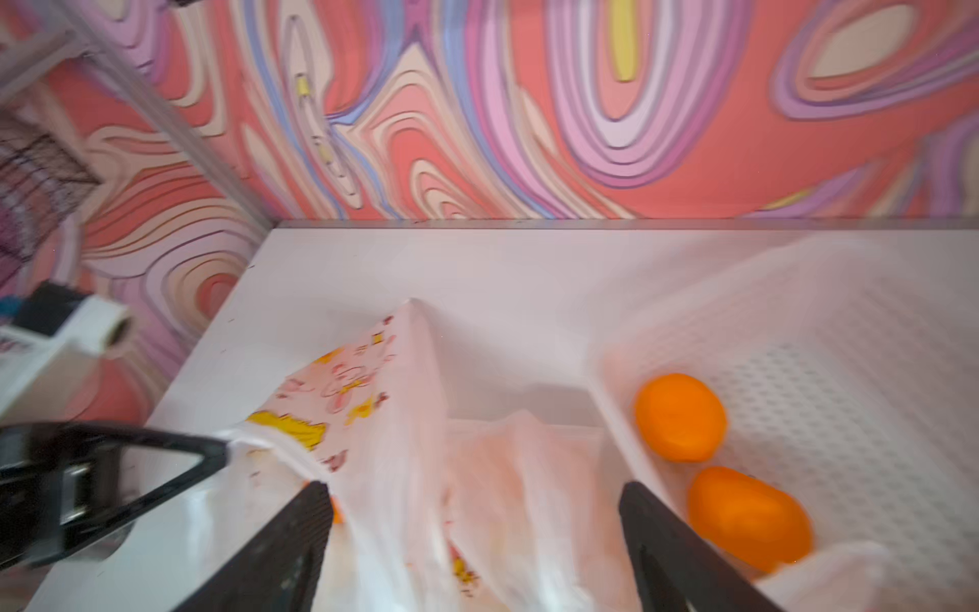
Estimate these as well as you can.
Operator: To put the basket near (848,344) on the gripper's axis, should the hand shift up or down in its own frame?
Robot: down
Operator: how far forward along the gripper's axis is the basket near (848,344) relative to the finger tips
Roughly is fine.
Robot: about 20 cm
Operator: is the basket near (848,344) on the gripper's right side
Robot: yes
